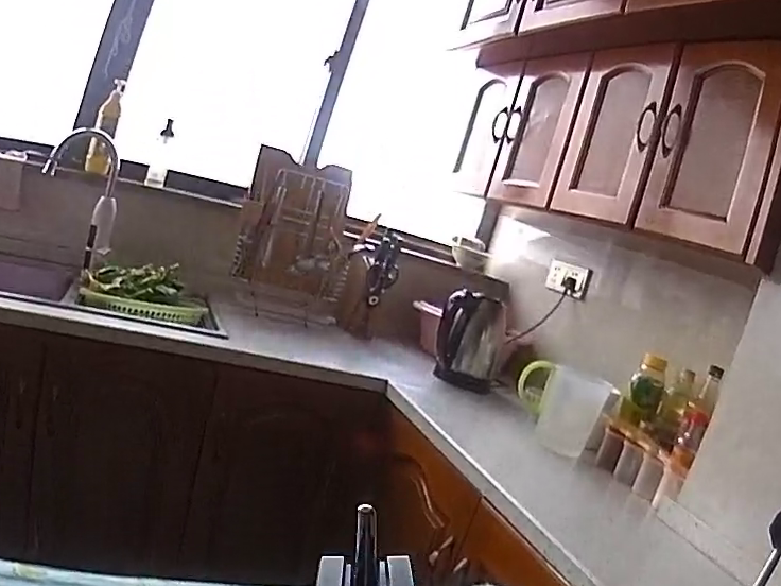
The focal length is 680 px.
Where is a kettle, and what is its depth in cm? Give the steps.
Pixel: (475, 319)
Endpoints: (438, 330), (503, 349)
Apparent size = √((503 - 438)² + (349 - 330)²) = 68 px
Physical size ≈ 16.2 cm
Depth = focal length × physical size / apparent size = 680 × 16.2 / 68 = 162.0 cm
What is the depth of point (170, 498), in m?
1.226
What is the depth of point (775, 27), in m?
0.924
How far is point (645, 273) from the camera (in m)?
1.442
